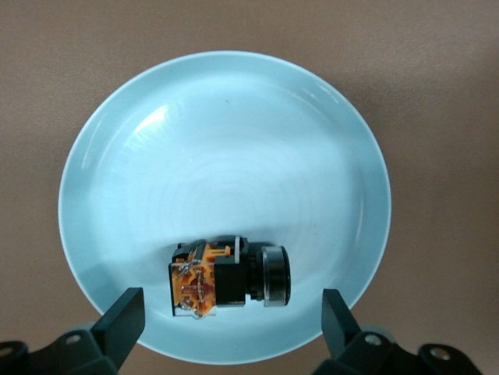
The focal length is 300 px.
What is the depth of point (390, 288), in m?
0.214
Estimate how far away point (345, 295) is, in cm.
19.3
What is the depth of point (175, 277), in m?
0.165
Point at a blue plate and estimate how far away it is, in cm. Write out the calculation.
Location: (217, 144)
Edge pixels: (98, 108), (352, 305)
Span in pixels = √((352 - 98)² + (305 - 108)²) = 321 px
Real span ≈ 18.4 cm
Distance from the camera = focal length × real span / span in pixels = 300 × 18.4 / 321 = 17.2 cm
